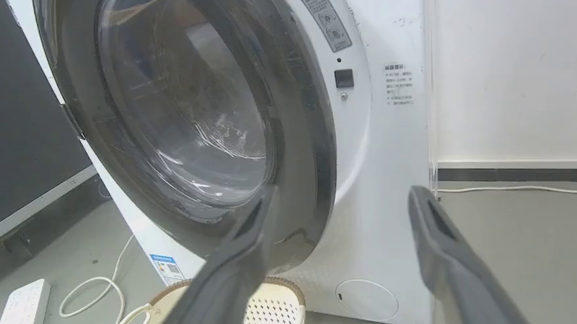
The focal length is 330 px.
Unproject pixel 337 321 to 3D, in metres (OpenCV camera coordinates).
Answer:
(0.098, 0.327, 0.641)

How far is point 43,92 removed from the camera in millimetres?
1183

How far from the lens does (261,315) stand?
0.62 metres

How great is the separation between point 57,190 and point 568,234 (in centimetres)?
155.3

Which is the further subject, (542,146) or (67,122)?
(67,122)

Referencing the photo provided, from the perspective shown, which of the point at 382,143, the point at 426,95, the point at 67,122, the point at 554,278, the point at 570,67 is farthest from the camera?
the point at 67,122

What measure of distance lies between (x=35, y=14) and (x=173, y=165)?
28.2 cm

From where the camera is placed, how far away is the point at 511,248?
2.200 feet

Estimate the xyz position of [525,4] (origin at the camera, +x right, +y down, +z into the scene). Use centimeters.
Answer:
(53.7, -36.4, 67.7)

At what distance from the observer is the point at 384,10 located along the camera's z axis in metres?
0.33

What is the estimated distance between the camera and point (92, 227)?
1.27 m

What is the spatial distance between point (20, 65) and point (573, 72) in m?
1.58

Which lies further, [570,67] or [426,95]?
[570,67]

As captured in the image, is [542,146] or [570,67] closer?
[570,67]

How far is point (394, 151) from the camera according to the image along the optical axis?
0.40 meters

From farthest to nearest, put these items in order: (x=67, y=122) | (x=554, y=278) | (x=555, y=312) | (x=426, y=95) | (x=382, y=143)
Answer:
(x=67, y=122) → (x=554, y=278) → (x=555, y=312) → (x=382, y=143) → (x=426, y=95)

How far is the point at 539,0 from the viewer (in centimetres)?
66.2

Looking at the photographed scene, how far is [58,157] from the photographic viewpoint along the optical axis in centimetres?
122.7

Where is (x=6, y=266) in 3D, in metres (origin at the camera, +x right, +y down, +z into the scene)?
(-0.951, 0.355, 1.175)

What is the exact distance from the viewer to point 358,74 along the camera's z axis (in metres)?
0.39

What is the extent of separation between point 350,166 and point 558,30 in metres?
0.66

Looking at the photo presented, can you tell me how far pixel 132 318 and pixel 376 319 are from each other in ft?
1.41

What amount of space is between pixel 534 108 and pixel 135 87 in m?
0.90
